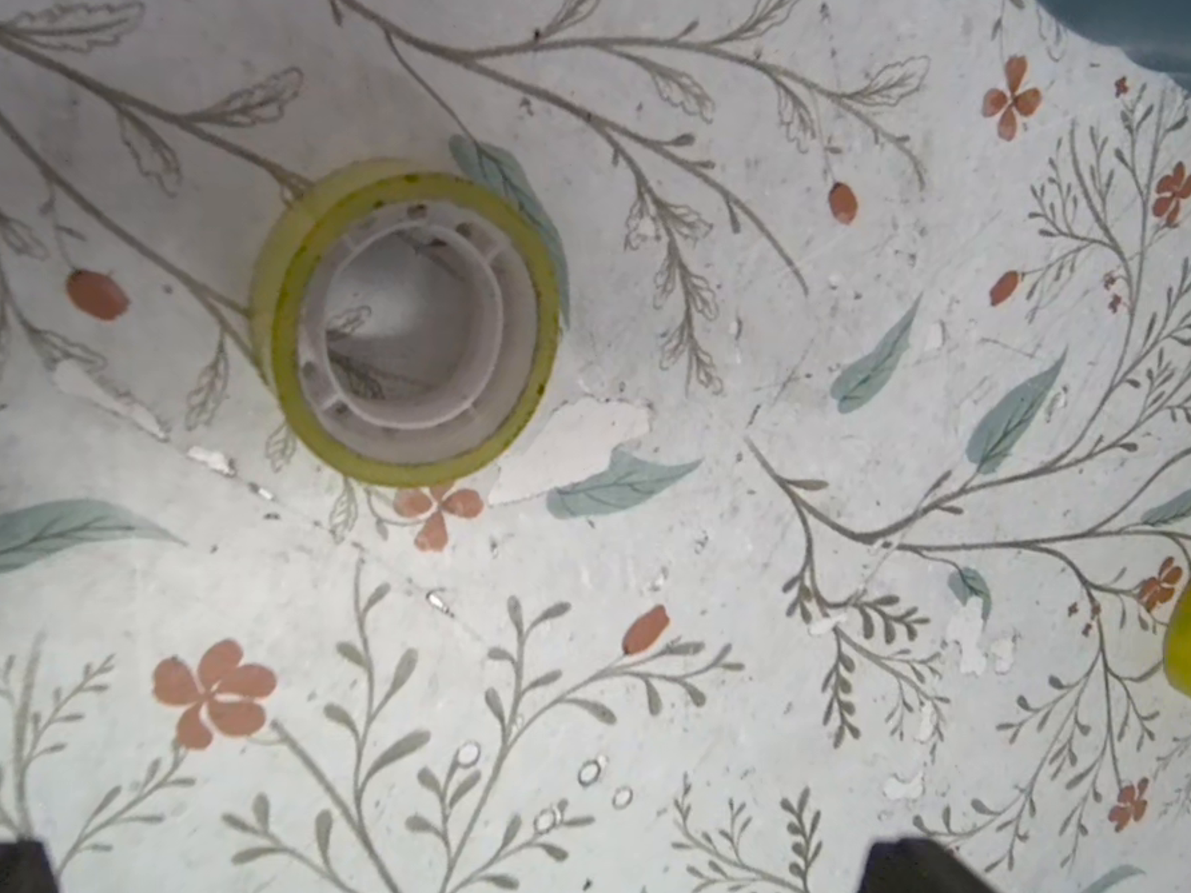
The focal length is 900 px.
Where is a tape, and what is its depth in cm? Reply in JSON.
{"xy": [405, 291], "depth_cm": 13.8}
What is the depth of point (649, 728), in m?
0.183
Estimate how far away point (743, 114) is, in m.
0.151
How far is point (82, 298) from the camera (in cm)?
12.2
